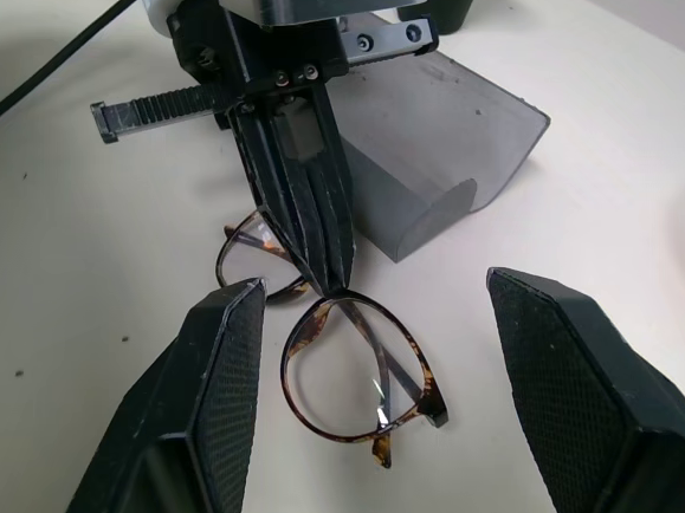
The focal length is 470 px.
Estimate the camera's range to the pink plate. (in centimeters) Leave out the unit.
pink plate not visible
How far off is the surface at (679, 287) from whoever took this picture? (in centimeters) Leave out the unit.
22.5
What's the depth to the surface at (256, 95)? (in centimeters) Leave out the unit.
14.8
